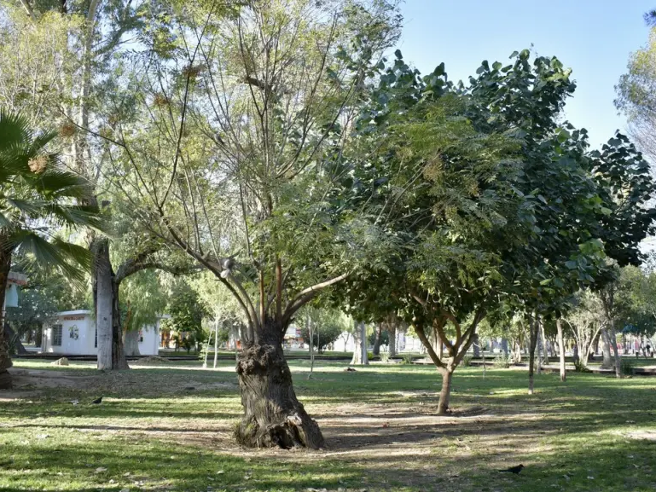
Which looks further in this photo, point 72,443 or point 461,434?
point 461,434

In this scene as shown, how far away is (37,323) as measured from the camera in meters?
51.2

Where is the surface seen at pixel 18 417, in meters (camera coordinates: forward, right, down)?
(10.64, -4.80, 2.66)

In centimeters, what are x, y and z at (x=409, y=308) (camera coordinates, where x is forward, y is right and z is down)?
(1327, 161, 122)

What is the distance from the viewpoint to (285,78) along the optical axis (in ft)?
33.2

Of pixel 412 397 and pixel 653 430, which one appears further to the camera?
pixel 412 397

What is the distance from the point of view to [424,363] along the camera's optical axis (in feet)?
141

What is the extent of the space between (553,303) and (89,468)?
31.2ft

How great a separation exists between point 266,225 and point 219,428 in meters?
3.79

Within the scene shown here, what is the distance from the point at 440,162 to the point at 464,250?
1397 mm

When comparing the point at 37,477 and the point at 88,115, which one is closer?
the point at 37,477

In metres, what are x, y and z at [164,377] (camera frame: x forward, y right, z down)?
(21.94, -5.26, 4.23)

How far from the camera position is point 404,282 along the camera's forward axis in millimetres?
11198

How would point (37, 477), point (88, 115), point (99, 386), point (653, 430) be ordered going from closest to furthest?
point (37, 477) < point (653, 430) < point (88, 115) < point (99, 386)

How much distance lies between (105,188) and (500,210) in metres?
7.90

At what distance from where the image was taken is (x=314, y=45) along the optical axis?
9735 millimetres

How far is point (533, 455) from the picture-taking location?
8926 millimetres

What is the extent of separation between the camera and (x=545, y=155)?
10.5 m

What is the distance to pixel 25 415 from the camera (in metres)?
10.9

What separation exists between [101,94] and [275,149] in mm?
3541

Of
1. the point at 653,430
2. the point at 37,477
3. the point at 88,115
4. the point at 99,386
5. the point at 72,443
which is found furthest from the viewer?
the point at 99,386

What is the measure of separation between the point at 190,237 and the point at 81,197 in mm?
2553

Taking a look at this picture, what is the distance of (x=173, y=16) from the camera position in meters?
9.59
